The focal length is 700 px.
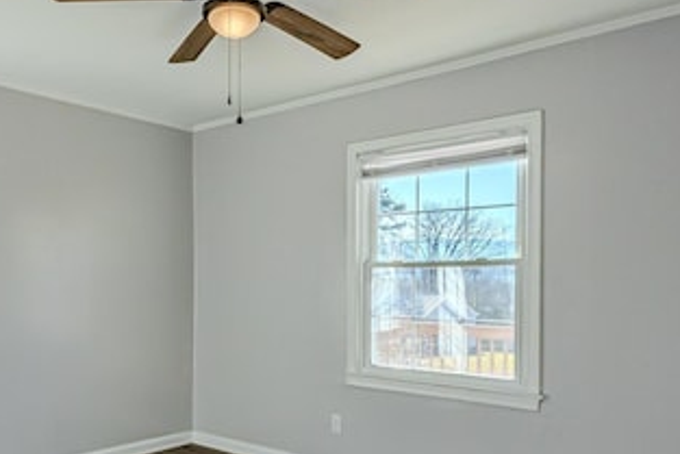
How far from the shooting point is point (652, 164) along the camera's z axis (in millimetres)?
3665

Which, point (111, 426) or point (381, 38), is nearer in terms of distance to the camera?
point (381, 38)

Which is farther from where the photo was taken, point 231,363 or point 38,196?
point 231,363

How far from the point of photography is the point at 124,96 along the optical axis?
15.3 feet

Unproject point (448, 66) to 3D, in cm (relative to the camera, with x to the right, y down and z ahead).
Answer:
(60, -92, 428)

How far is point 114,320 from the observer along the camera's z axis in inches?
190

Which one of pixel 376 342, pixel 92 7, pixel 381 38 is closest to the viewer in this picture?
pixel 92 7

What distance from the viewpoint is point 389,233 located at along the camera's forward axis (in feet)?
14.9

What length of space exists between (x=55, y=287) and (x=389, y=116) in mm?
2452

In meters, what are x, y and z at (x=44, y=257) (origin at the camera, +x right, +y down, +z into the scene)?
(-1.95, 0.20, 4.37)

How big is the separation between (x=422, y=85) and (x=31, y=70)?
92.8 inches

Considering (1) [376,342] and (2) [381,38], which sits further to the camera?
(1) [376,342]

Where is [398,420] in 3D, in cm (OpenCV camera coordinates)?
(35, 120, 432)

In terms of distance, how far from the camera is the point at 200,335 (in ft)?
17.8

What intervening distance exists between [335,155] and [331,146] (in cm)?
7

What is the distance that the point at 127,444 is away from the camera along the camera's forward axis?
15.8 feet

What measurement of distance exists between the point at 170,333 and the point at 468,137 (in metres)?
2.65

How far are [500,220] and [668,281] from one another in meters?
0.89

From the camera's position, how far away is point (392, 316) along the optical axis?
176 inches

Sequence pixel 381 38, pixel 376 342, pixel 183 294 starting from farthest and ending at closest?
pixel 183 294 > pixel 376 342 > pixel 381 38

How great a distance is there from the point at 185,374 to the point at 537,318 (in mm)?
2782

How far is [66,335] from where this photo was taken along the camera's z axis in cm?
447

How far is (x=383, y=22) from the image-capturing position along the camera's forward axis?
11.9 feet
